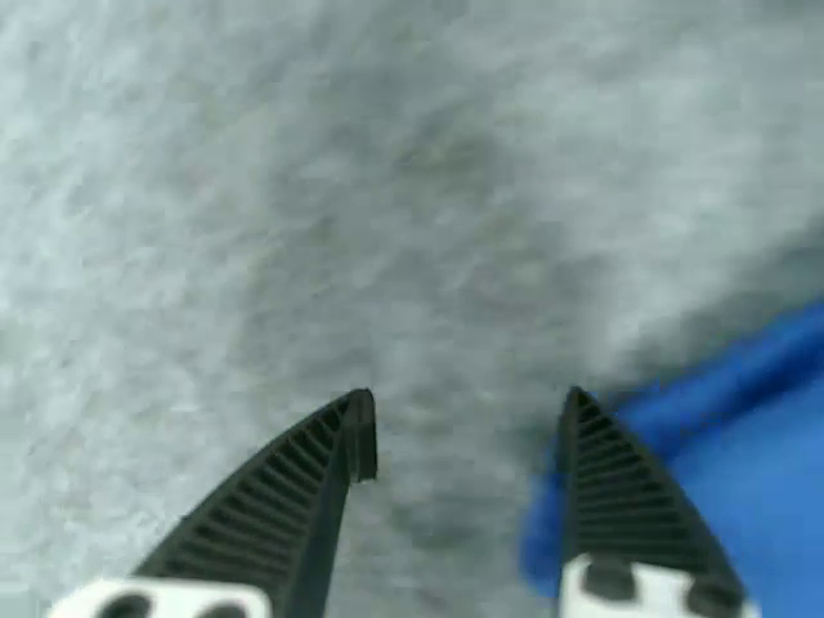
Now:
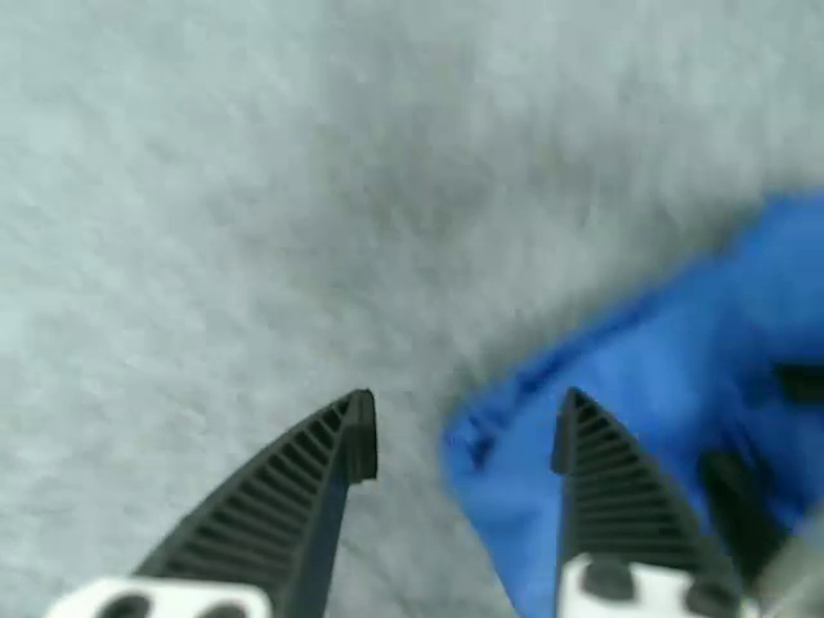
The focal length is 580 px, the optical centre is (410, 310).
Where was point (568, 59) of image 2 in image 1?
out of view
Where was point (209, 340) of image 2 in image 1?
[187, 232]
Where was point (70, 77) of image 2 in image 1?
out of view
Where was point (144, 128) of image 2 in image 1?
out of view
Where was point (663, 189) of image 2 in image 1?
out of view
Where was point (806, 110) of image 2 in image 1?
out of view
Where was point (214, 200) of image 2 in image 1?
out of view
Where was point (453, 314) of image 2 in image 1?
[628, 228]
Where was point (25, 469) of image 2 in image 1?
out of view
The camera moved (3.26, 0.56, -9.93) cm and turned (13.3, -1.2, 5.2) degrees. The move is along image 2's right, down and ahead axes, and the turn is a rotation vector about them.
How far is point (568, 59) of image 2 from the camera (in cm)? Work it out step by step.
Same point in image 1: out of view, so can't triangulate
Estimated depth ≈ 23.8 cm
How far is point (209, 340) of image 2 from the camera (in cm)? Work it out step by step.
Same point in image 1: (187, 232)
Lens distortion: small
With the camera's turn undone = (187, 232) rotated by (-13.3, 1.2, -5.2) degrees = (201, 387)
Shift in y = 387 - 340 = 47 px
Pixels from centre = 387 - 310 = 77 px
Depth = (focal length · move down - pixels from centre · move ahead) / shift = (580 · 0.56 - 77 · (-9.93)) / 47 = (324.8 - (-764.61)) / 47 = 1089.41 / 47 = 23.2 cm
